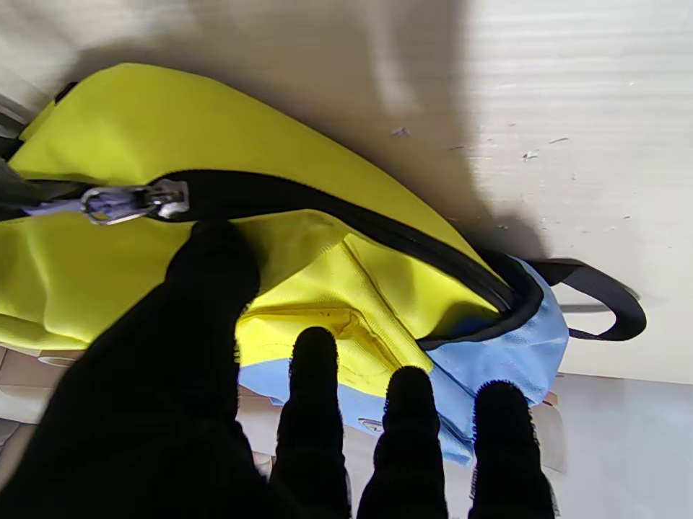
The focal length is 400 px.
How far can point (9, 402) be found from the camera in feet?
2.50

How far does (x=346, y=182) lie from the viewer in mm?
135

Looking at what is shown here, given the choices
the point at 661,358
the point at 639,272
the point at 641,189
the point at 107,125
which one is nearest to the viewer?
the point at 107,125

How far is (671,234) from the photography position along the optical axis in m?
0.20

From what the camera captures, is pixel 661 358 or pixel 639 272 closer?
pixel 639 272

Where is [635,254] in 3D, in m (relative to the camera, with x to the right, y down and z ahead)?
(0.154, -0.003, 0.218)

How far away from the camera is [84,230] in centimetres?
12.2

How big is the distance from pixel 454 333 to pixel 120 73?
0.17 m

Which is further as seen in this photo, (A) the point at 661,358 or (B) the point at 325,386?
(A) the point at 661,358

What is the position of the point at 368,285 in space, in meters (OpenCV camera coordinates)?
(0.009, 0.011, 0.164)

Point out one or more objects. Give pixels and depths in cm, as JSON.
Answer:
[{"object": "black zipper track", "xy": [349, 215], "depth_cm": 13.0}]

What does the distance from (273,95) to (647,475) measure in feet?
2.30

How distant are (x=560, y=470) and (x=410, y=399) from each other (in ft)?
1.93

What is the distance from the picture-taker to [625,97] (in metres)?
0.13

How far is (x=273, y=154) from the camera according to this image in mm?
125

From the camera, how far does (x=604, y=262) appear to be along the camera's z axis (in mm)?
231

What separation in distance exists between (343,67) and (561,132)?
0.262 feet

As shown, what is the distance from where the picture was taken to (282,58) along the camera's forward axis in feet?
0.41
